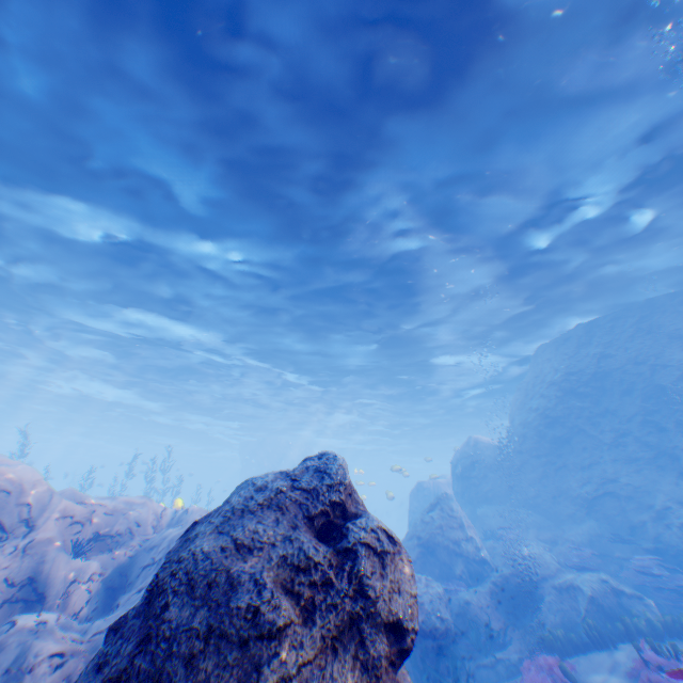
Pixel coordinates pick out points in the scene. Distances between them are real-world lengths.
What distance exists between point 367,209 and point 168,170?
19.4ft

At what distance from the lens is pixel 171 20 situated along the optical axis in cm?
673

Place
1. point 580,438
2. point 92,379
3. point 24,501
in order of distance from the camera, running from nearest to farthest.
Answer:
1. point 24,501
2. point 580,438
3. point 92,379

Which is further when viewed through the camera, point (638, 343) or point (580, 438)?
point (580, 438)

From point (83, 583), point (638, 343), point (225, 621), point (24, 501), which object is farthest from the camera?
point (638, 343)

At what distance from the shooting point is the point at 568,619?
9719 millimetres

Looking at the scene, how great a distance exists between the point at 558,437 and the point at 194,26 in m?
19.6

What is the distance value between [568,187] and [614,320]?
28.5ft

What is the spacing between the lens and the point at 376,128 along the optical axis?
27.7ft

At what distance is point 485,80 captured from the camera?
743cm

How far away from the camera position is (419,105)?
26.0 ft

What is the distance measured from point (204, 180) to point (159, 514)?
10.1 m

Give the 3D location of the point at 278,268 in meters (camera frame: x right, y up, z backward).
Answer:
(-2.52, 2.90, -13.55)

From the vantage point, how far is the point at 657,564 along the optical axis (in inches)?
470

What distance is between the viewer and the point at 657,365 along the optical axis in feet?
45.9

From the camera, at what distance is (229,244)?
40.8 feet

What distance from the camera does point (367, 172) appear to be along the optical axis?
9555mm

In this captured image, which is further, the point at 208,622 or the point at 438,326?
the point at 438,326

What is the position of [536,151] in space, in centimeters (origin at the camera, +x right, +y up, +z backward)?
(502, 491, -880)

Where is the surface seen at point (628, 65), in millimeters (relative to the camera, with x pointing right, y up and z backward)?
(5946, 5724, -7086)

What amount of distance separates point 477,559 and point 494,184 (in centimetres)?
1352

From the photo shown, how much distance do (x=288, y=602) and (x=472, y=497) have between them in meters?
19.5

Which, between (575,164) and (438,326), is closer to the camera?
(575,164)
